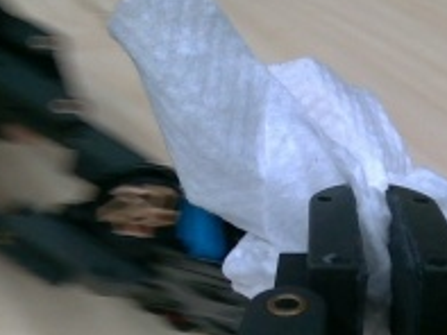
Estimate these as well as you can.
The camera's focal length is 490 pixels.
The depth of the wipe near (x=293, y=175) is 10.7 cm.
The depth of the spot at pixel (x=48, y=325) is 19.1 cm.
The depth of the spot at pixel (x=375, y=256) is 9.2 cm.
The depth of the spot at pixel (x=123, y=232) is 14.1 cm.
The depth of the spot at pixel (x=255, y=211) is 10.7 cm.
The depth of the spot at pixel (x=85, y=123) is 15.3 cm.
